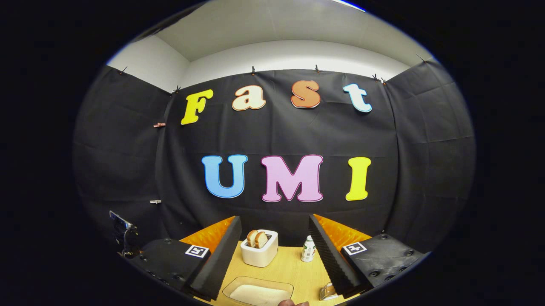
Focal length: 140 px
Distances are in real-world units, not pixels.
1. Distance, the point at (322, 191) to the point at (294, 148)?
0.346 meters
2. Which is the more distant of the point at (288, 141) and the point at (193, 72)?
The point at (193, 72)
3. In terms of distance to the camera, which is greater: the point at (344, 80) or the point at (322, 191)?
The point at (344, 80)
